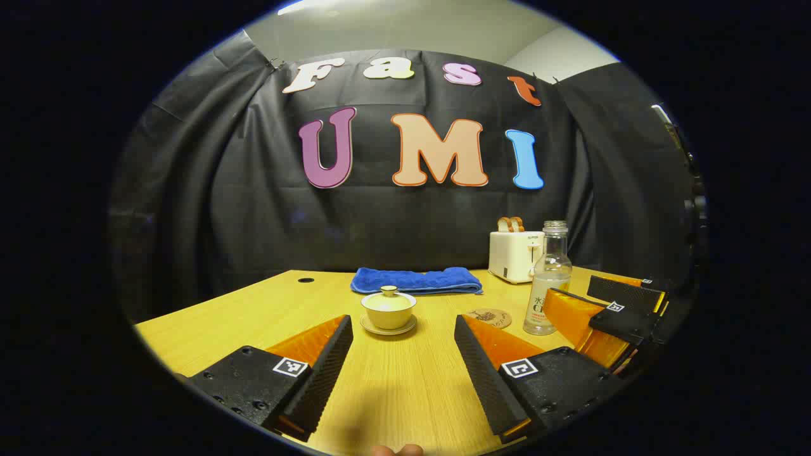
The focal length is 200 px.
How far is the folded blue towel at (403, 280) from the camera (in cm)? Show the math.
True span ≈ 34.0 cm
Edges: (351, 281), (479, 280)
Span in pixels = √((479 − 351)² + (281 − 280)²) = 128 px
Distance = focal length × true span / span in pixels = 200 × 34.0 / 128 = 53.1 cm
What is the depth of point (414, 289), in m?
0.473
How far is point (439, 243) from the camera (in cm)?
71.3
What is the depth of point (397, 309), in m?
0.280
